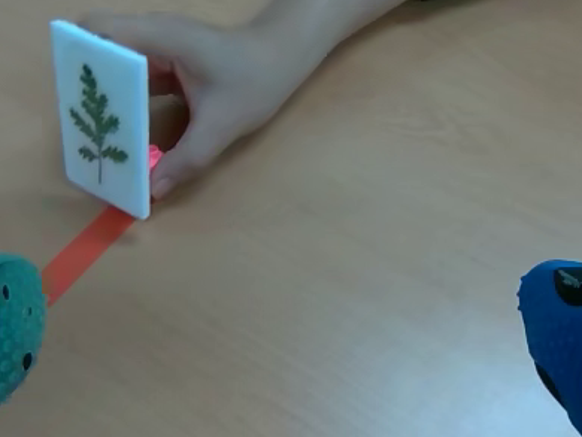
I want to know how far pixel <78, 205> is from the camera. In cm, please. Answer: 36.4cm
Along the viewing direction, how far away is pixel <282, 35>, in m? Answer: 0.372m
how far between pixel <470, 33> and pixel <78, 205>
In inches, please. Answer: 12.9in
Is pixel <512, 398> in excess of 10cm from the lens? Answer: yes
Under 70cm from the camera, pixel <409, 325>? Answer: yes
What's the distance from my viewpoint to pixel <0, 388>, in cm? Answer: 10.2cm
